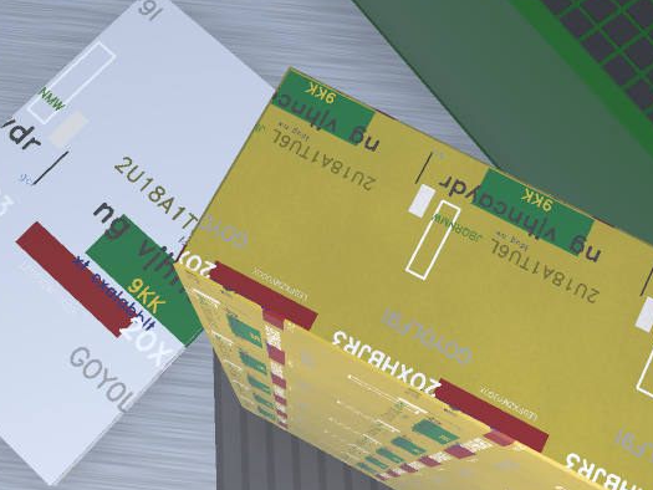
Checking: how far is the surface at (102, 202) from the book located at (78, 235)? 1 inch
For this image, determine the depth of the surface at (157, 325). 20 inches
Work out whether the surface at (350, 455) or the surface at (41, 203) is the more distant one. The surface at (41, 203)
What's the camera depth reading for the book located at (78, 235)? 20 inches
